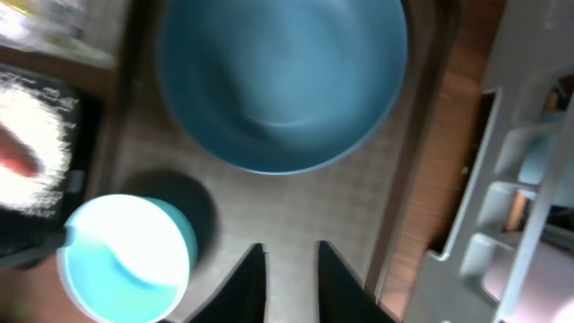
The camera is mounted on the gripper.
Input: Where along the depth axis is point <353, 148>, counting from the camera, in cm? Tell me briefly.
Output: Point <353, 148> has a depth from the camera of 22.7 centimetres.
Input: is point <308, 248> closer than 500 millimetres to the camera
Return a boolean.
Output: true
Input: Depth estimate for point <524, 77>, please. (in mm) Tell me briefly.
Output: The distance between the lens and point <524, 77> is 211 millimetres.
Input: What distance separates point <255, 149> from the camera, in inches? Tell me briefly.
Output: Relative to the camera, point <255, 149> sits at a depth of 10.5 inches.
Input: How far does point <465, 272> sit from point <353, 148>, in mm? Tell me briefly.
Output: Measured point to point, point <353, 148> and point <465, 272> are 123 millimetres apart.
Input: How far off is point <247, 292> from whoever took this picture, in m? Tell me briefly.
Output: Point <247, 292> has a depth from the camera of 0.069 metres.
